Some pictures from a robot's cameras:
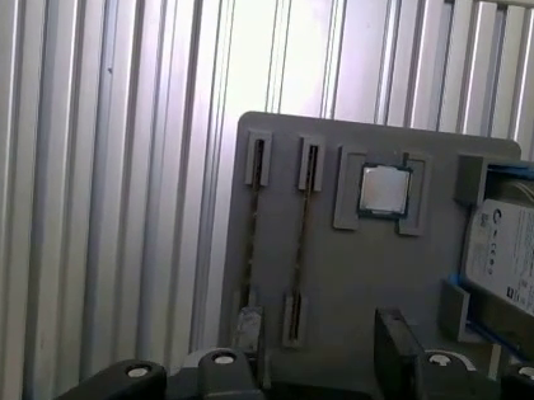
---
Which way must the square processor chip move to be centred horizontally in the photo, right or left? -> left
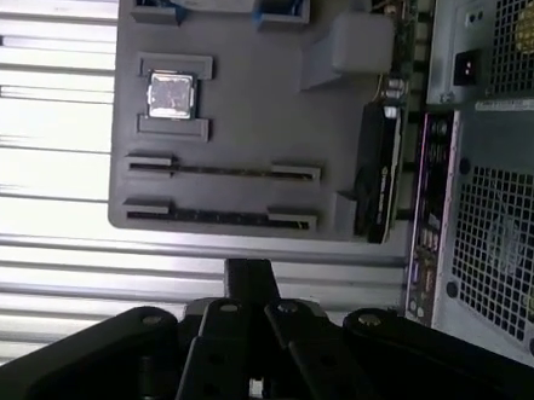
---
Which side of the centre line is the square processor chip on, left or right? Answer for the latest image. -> left
